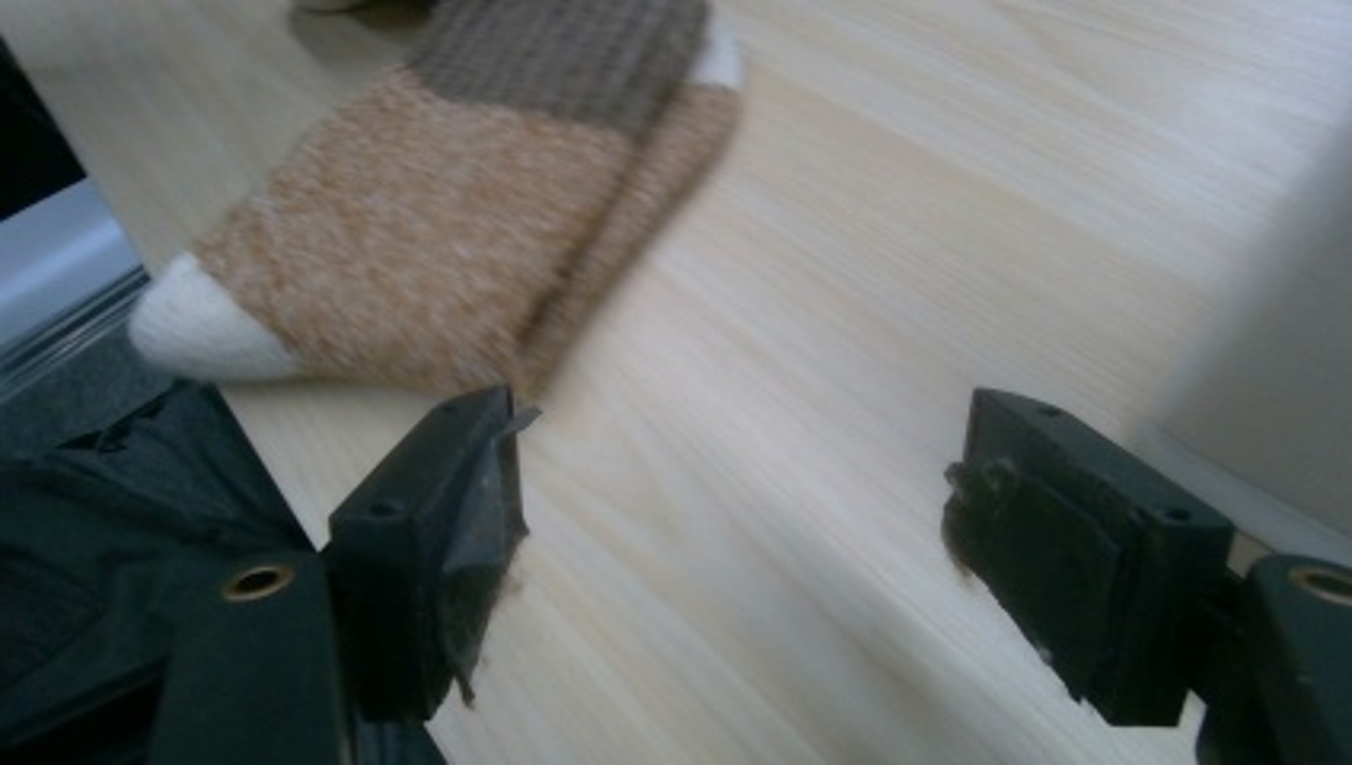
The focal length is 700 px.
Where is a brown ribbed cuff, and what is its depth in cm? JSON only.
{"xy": [575, 58], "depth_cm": 20.0}
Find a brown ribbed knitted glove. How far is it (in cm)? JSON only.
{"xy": [387, 272], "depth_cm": 16.9}
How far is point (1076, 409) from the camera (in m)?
0.152
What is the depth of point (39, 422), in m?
1.022
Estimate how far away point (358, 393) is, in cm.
18.4
